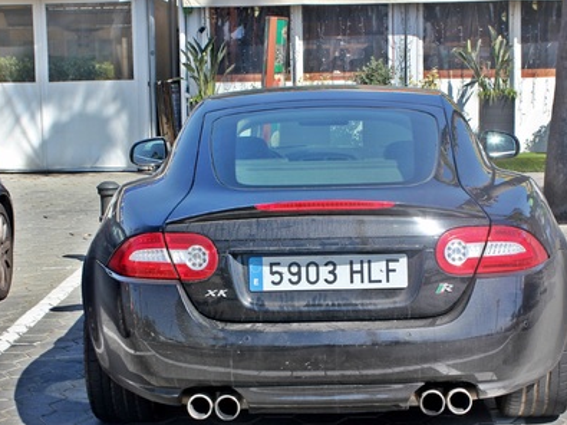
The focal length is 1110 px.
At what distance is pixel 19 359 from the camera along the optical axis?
20.9 feet

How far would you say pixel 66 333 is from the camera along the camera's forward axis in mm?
6994

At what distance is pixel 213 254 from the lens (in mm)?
4095

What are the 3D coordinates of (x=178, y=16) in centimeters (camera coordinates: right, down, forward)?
(-170, -317, 1808)

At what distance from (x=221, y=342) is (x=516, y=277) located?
1122mm

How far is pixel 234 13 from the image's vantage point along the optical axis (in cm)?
1777

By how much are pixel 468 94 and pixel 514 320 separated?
14.0 meters

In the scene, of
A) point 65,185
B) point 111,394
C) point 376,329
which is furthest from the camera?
point 65,185

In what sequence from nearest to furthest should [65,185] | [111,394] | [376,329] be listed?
[376,329] < [111,394] < [65,185]

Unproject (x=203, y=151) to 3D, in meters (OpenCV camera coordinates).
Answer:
(-0.35, -0.26, 4.79)

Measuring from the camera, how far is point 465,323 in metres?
4.05

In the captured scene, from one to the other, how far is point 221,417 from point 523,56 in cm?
1459

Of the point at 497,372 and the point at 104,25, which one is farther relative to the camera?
the point at 104,25

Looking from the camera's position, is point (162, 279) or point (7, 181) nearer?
point (162, 279)

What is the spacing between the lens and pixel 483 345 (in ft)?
13.3

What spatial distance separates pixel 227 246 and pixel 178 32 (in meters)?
15.1

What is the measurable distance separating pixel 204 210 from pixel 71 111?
13621 mm

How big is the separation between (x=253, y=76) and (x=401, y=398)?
1413 cm

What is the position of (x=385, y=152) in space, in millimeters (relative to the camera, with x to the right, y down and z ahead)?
(439, -256, 4773)

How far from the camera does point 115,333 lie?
14.0ft

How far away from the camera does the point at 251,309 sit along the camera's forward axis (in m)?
4.09

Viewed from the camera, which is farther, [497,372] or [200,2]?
[200,2]

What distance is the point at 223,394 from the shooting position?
4123 mm
